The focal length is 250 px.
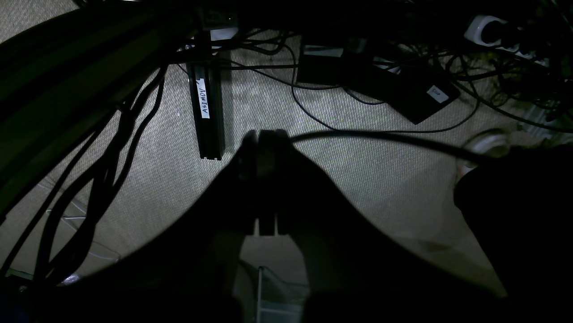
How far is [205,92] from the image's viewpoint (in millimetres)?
483

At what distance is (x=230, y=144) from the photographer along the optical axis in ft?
1.960

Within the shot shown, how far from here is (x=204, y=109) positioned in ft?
1.665
